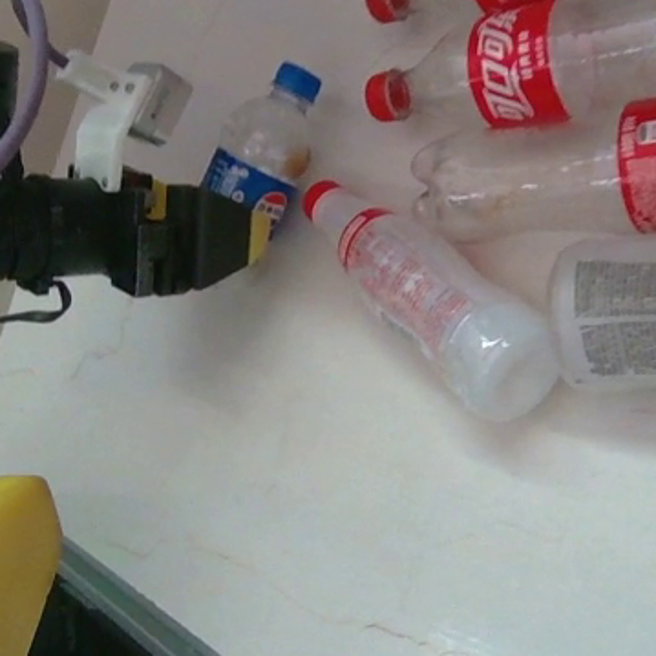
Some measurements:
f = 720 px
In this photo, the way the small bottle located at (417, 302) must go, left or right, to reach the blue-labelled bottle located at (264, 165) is left.
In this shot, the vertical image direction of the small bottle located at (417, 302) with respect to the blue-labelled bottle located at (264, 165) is down.
